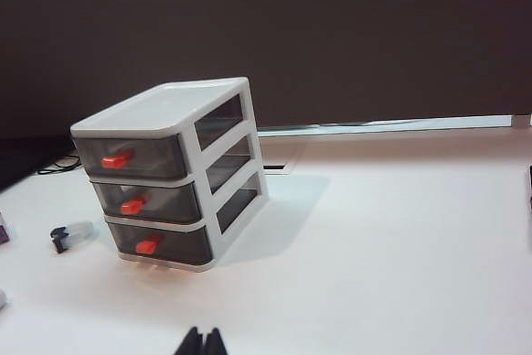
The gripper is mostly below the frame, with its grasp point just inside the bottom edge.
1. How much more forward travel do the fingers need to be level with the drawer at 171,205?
26.8cm in the pointing direction.
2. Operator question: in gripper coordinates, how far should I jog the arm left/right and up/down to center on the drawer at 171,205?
It's 6.8cm to the left and 14.6cm down.
